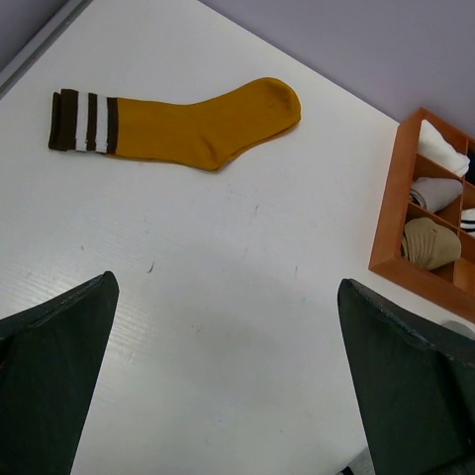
> When the sock @ (202, 136) and the striped cuff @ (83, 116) are slid together sideways, which edge of the sock @ (202, 136) makes contact, right or left?
Left.
> On which side should I place a label so it sits over the striped cuff, left or right?
Left.
